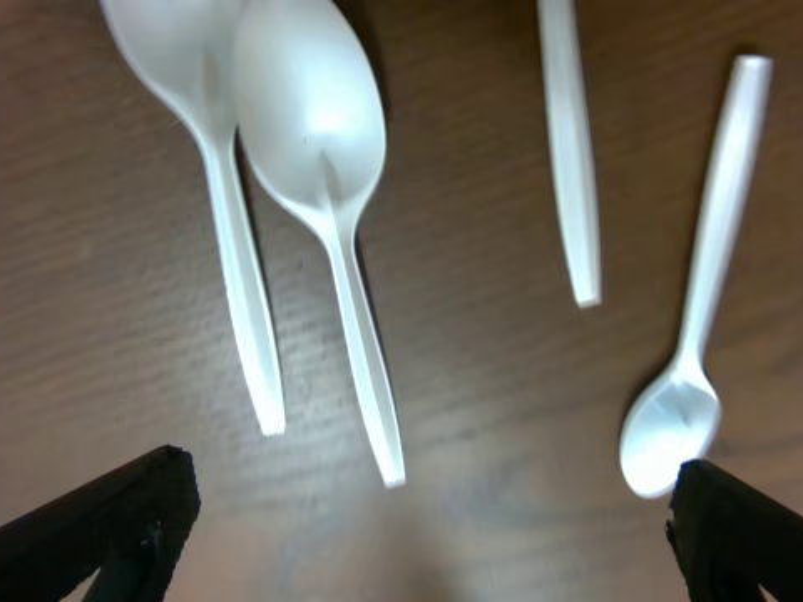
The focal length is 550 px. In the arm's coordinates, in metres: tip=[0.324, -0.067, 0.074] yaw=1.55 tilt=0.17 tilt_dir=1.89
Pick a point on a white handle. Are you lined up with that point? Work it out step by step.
White handle: at (748, 86)
Spot straight below the gripper: (386, 308)
Error right in the picture: about 0.109 m
Error up in the picture: about 0.068 m
Picture right, in the arm's axes = (cos(yaw), sin(yaw)) = (cos(1.55), sin(1.55)) = (0.021, 1.000)
Picture up, in the arm's axes = (-sin(yaw), cos(yaw)) = (-1.000, 0.021)
Move = error right * picture right + error up * picture up = 0.109 * (0.021, 1.000) + 0.068 * (-1.000, 0.021) = (-0.066, 0.110) m
Goal = tip + move = (0.324, -0.067) + (-0.066, 0.110) = (0.258, 0.043) m
Distance to move = sqrt((-0.066)^2 + 0.110^2) = 0.128 m
Lined up (within 0.02 m)? 0.128 >= 0.02, so no
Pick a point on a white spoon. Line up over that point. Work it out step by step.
White spoon: at (675, 417)
Spot straight below the gripper: (386, 308)
Error right in the picture: about 0.109 m
Error up in the picture: about -0.051 m
Picture right, in the arm's axes = (cos(yaw), sin(yaw)) = (cos(1.55), sin(1.55)) = (0.021, 1.000)
Picture up, in the arm's axes = (-sin(yaw), cos(yaw)) = (-1.000, 0.021)
Move = error right * picture right + error up * picture up = 0.109 * (0.021, 1.000) + (-0.051) * (-1.000, 0.021) = (0.053, 0.108) m
Goal = tip + move = (0.324, -0.067) + (0.053, 0.108) = (0.377, 0.041) m
Distance to move = sqrt(0.053^2 + 0.108^2) = 0.120 m
Lined up to begin with (within 0.02 m)? 0.120 >= 0.02, so no
